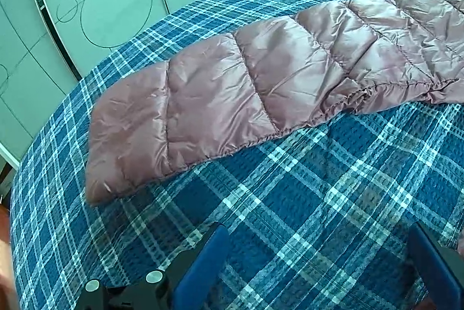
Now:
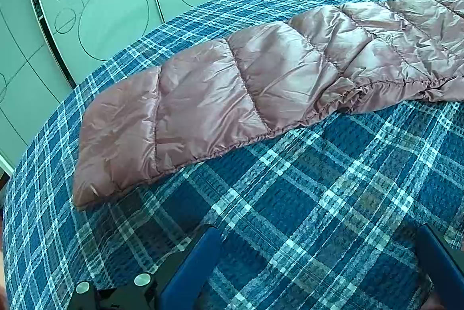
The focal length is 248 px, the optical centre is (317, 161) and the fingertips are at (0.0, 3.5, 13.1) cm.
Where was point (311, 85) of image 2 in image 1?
[317, 85]
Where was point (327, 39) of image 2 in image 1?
[333, 37]
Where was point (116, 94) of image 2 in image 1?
[125, 90]
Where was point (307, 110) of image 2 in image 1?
[313, 110]
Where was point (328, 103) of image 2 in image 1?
[333, 105]
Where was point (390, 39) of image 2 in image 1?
[395, 39]
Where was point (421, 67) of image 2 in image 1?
[425, 69]
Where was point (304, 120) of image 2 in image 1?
[311, 121]
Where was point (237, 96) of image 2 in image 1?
[246, 95]
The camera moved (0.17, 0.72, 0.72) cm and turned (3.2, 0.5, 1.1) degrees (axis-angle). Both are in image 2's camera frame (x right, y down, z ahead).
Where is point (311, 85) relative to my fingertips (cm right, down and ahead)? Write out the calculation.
Match in image 1: (317, 85)
Lens distortion: small
With the camera's turn undone = (317, 85) rotated by (-3.2, -0.5, -1.1) degrees = (314, 100)
Disparity in y = 100 - 85 = 15 px
Pixels from centre = 100 - 161 = -61 px
Depth = (focal length · move down - pixels from centre · move ahead) / disparity = (248 · 0.72 - (-61) · 0.72) / 15 = (178.56 - (-43.92)) / 15 = 222.48 / 15 = 14.8 cm
Right of the camera = (x - centre x) · depth / focal length = (311 - 317) · 14.8 / 248 = -0.4 cm
Down from the camera = (y - centre y) · depth / focal length = (85 - 161) · 14.8 / 248 = -4.5 cm
From the fingertips = (right, down, depth) - fingertips = (-0.4, -4.5, 14.8) - (0.0, 3.5, 13.1) = (-0.4, -8.0, 1.7) cm
Would closing now pinch that exact spot? no
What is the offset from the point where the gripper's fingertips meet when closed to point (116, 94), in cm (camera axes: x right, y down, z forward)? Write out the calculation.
Match in image 1: (125, 90)
Lens distortion: too large to triangulate
Estimated depth ≈ 14.1 cm
Right of the camera ≈ -15.7 cm
Down from the camera ≈ -5.3 cm
From the fingertips = (right, down, depth) - fingertips = (-15.7, -5.3, 14.1) - (0.0, 3.5, 13.1) = (-15.7, -8.8, 1.0) cm
Would closing now pinch that exact spot? no
